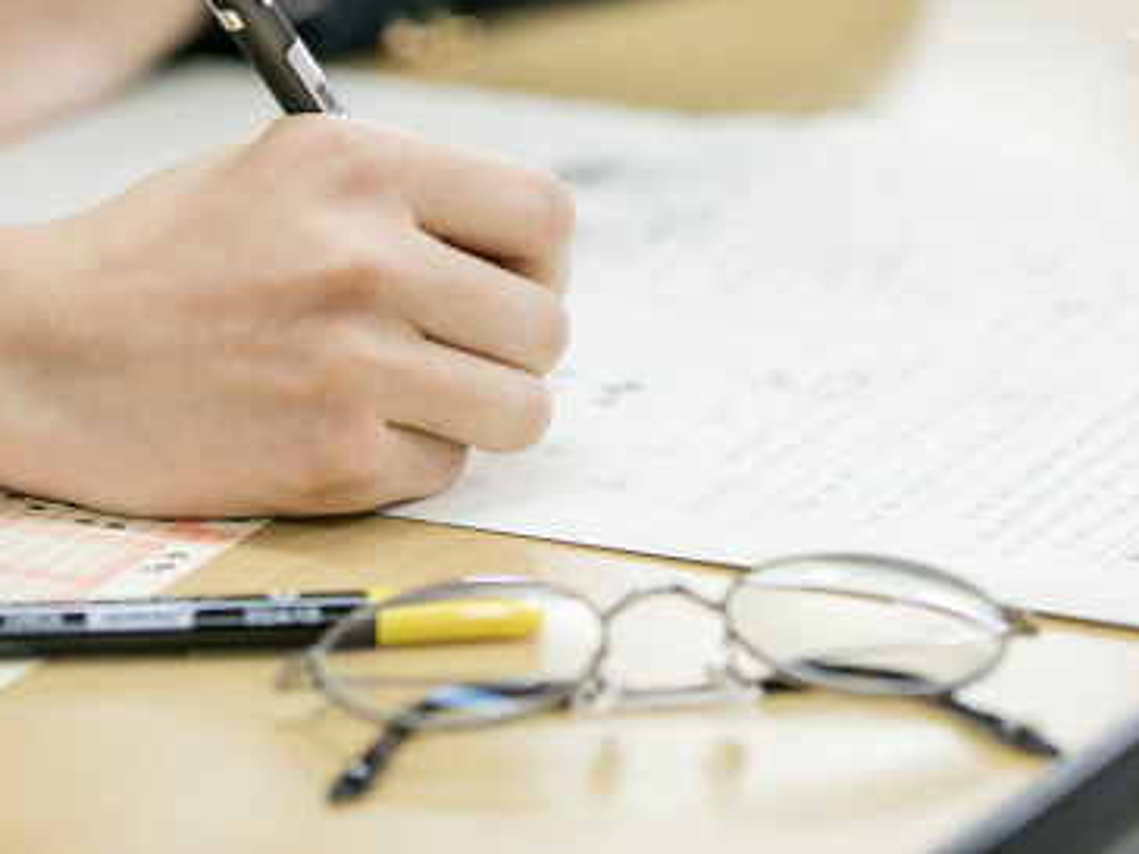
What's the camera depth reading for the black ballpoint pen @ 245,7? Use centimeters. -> 57.6 cm.
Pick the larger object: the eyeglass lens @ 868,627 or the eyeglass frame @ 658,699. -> The eyeglass frame.
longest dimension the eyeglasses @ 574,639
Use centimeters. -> 12.8 cm.
